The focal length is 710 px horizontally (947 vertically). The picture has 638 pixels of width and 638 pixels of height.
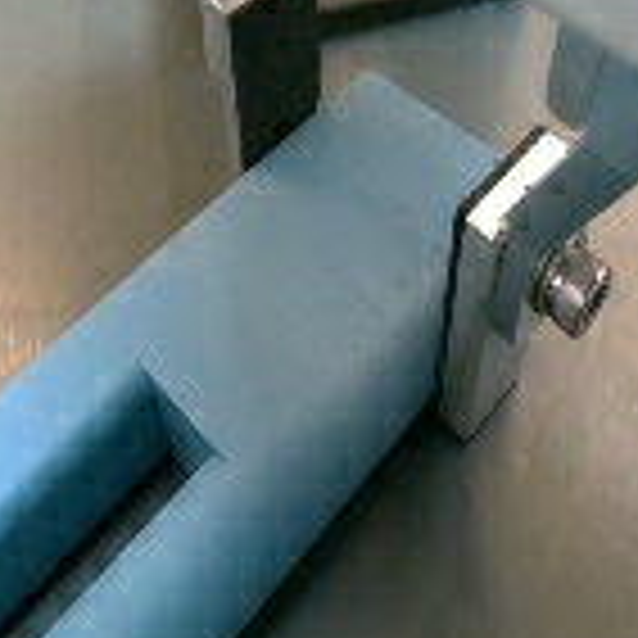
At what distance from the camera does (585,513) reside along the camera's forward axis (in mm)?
123

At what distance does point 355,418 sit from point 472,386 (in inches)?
0.88

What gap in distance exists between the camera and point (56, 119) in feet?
0.65

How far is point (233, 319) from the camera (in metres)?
0.14

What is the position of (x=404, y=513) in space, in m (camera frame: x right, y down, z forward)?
(0.016, 0.027, 0.126)

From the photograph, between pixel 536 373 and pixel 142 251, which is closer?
pixel 536 373

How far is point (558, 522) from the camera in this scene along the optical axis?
123mm

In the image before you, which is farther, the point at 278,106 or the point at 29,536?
the point at 278,106

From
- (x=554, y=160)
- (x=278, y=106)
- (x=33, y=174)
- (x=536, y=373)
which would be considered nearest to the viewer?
(x=554, y=160)

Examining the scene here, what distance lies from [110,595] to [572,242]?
8.5cm

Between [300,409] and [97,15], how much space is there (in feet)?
0.47

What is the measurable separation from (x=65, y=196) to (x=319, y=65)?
6.8 centimetres

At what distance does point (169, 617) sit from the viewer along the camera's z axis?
0.11 meters

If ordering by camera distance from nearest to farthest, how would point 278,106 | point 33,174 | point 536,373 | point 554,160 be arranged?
point 554,160 < point 536,373 < point 278,106 < point 33,174

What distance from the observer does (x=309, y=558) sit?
0.403 ft

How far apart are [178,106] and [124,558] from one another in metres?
0.11

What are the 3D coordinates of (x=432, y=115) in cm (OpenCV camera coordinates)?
(2.6, -3.4, 16.4)

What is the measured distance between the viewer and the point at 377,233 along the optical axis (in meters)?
0.14

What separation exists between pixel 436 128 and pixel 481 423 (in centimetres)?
5.5

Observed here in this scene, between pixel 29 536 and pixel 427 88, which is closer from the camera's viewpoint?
pixel 29 536

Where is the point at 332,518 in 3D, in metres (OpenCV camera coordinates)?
(0.002, 0.027, 0.125)

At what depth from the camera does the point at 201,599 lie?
11.1 centimetres

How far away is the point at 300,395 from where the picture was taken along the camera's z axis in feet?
0.41
